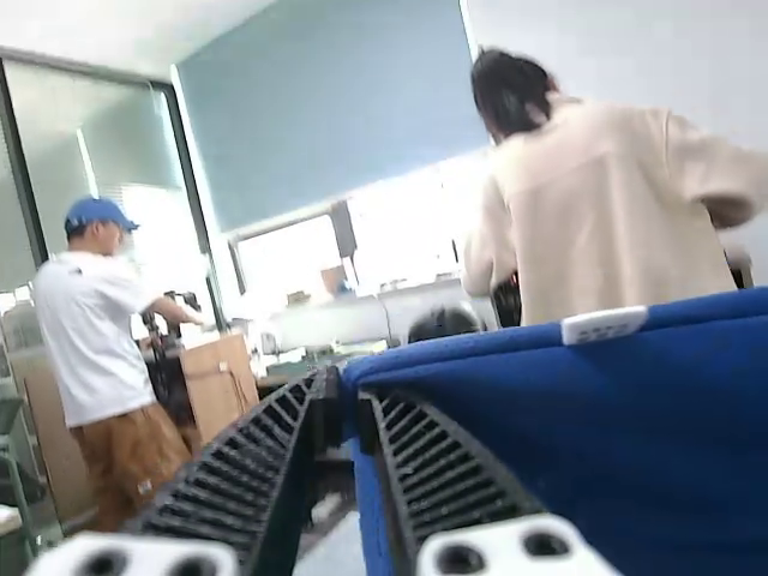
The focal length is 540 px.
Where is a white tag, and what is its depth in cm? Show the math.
Pixel: (605, 323)
Edge pixels: (561, 333), (647, 316)
Size in the image = sqrt((647 - 561)^2 + (333 - 316)^2) = 88 px
Physical size: about 2.0 cm
Distance = focal length * physical size / size in the image = 540 * 2.0 / 88 = 12.3 cm
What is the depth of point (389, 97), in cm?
261.7
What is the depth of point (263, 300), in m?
3.086
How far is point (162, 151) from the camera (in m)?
3.493
